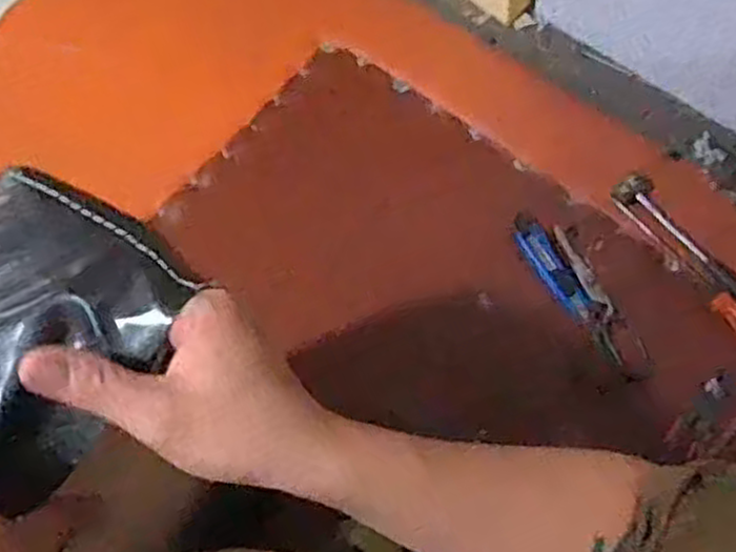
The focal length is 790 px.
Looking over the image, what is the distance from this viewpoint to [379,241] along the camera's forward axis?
3.353 ft

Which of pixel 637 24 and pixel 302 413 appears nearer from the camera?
pixel 302 413

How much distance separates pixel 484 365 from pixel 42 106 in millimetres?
666

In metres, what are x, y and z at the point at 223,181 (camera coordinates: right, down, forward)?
(-0.179, -0.118, 0.994)

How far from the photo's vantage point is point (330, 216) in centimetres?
102.3

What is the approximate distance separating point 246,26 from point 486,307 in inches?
19.76

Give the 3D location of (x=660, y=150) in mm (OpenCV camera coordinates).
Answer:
(367, -157, 974)

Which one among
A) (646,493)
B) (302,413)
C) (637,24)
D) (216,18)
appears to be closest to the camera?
(302,413)

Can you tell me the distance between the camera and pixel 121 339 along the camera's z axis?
0.378 meters

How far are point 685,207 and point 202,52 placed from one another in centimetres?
67.0

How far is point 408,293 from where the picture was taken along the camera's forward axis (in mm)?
1025

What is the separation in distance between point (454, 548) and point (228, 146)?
0.684 metres

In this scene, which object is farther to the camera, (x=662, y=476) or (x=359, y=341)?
(x=359, y=341)

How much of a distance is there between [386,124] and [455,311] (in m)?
0.253

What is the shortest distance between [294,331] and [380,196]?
0.208 metres

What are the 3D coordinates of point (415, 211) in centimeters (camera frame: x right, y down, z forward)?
(6.1, -8.2, 100.8)

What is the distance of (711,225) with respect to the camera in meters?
0.952

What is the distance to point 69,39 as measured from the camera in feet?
3.532

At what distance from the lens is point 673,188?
97.5cm

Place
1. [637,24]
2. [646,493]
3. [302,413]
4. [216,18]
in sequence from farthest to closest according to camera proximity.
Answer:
1. [216,18]
2. [637,24]
3. [646,493]
4. [302,413]

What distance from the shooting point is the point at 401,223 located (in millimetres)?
1013

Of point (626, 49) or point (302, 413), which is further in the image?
point (626, 49)

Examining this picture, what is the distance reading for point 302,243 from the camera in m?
1.027
